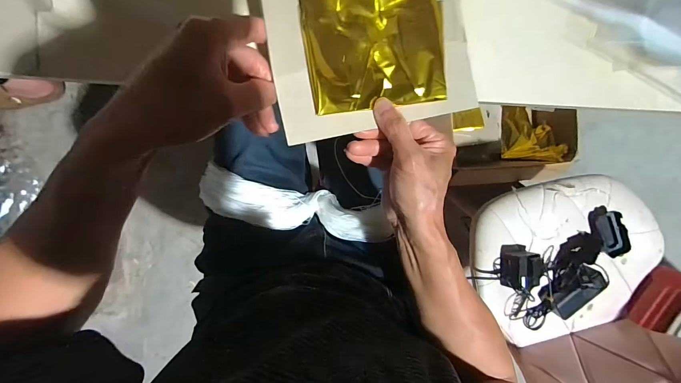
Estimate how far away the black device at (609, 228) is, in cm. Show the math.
Endpoints: (599, 206), (618, 256)
Physical span ≈ 12.2 cm
Span in the image = sqrt((618 - 599)^2 + (256 - 206)^2) = 53 px
Focal length ≈ 310 px
Distance = focal length * physical span / span in the image = 310 * 12.2 / 53 = 71.4 cm
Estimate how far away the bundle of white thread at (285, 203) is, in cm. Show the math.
Endpoints: (199, 184), (393, 233)
Physical span ≈ 29.3 cm
Span in the image = sqrt((393 - 199)^2 + (233 - 184)^2) = 200 px
Distance = focal length * physical span / span in the image = 310 * 29.3 / 200 = 45.4 cm
